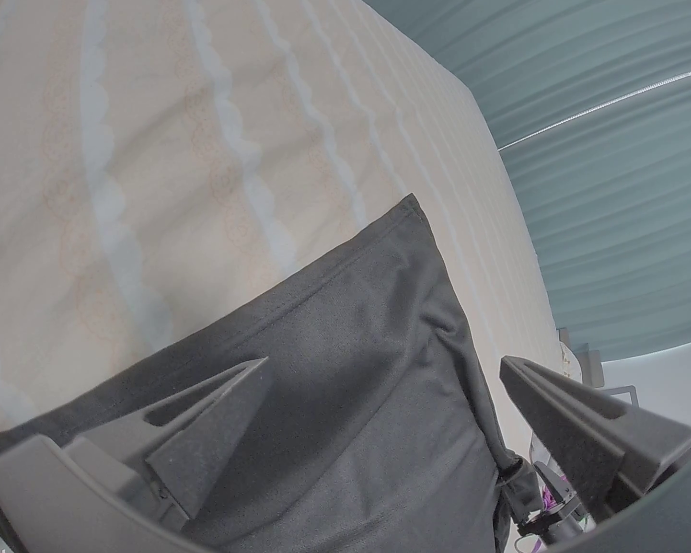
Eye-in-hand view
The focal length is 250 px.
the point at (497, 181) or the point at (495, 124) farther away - the point at (495, 124)
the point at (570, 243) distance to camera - 1090 millimetres
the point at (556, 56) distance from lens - 685 millimetres
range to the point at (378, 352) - 171 millimetres
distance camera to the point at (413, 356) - 191 millimetres
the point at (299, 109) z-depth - 167 millimetres
